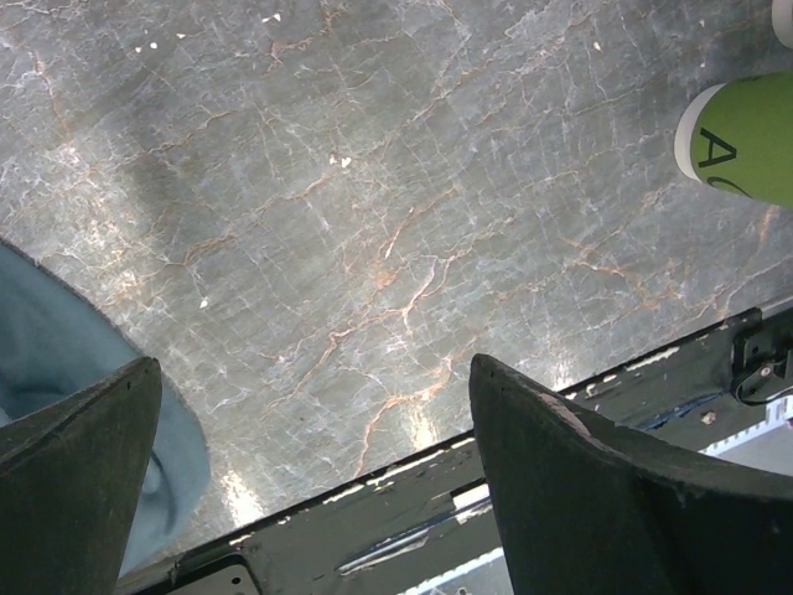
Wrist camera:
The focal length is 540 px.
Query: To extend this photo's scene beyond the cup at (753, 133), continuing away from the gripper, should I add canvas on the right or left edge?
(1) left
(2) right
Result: (2)
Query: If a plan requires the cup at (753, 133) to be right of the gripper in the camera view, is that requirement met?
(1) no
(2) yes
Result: (2)
